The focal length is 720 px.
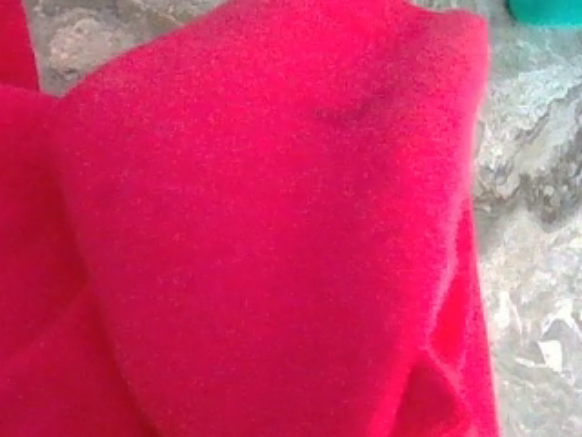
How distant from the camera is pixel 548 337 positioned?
1.516ft

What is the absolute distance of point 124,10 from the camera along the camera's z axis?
9.85 inches

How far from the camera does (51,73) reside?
9.07 inches

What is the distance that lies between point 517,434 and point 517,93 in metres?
0.206

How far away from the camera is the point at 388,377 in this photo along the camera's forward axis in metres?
0.068

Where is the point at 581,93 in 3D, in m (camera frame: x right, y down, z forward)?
(0.202, -0.087, 0.504)

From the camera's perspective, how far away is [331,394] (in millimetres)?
69

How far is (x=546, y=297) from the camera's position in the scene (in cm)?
46.2

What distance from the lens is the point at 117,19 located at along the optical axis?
0.248 metres

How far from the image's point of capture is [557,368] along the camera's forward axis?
0.469 metres

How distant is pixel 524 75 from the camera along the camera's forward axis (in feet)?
1.472

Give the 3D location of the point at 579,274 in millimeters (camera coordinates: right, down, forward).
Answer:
(197, 38, 494)

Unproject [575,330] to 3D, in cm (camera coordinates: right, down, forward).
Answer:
(19.2, 7.5, 48.7)
